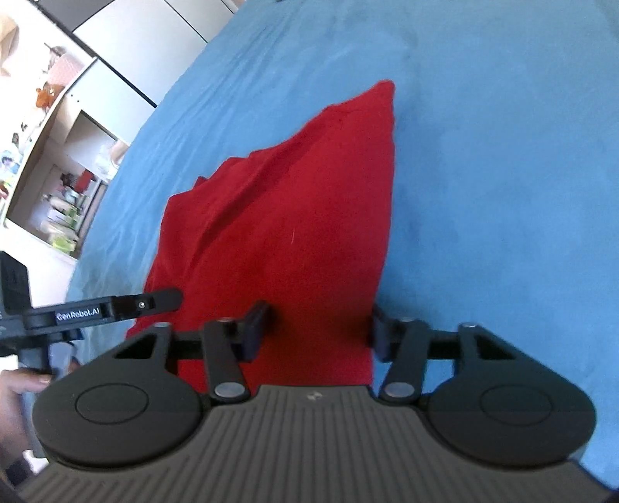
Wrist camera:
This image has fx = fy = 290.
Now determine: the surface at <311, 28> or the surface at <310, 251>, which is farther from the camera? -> the surface at <311, 28>
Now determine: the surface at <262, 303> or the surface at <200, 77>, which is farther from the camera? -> the surface at <200, 77>
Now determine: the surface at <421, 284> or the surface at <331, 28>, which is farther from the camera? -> the surface at <331, 28>
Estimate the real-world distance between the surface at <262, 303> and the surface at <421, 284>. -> approx. 74 mm
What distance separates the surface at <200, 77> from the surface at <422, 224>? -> approx. 635 mm
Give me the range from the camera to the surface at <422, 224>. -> approx. 140 mm
